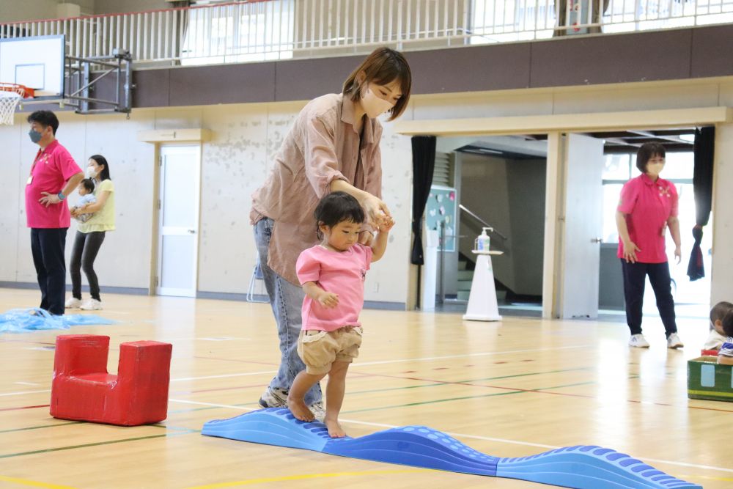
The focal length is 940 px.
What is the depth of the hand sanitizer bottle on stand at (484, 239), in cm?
1072.7
